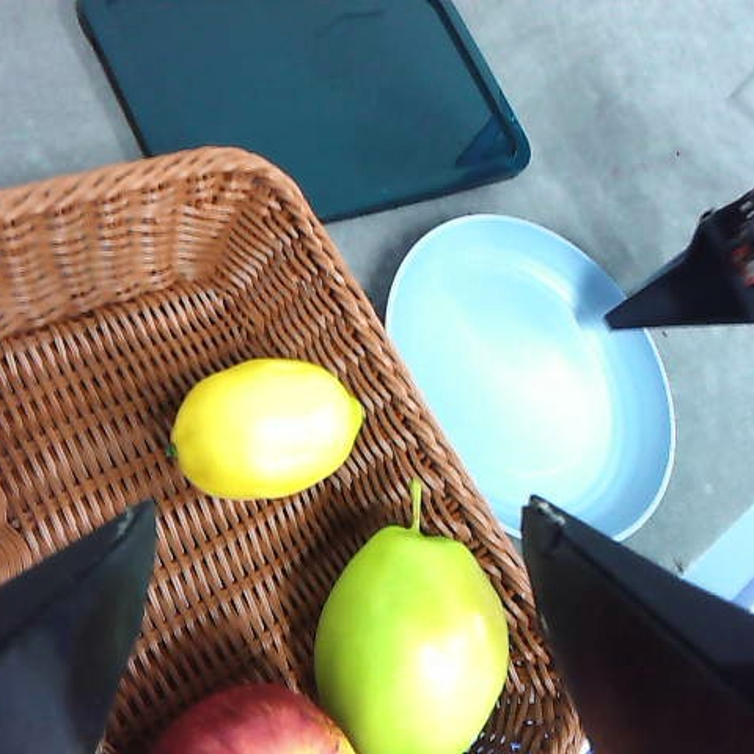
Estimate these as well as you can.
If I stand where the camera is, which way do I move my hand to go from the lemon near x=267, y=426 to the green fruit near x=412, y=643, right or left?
Right.
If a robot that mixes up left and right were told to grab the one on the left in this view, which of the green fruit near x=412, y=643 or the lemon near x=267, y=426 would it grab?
The green fruit.
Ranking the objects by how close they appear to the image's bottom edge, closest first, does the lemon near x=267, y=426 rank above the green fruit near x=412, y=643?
No.
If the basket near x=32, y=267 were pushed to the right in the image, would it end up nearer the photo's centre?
Yes.
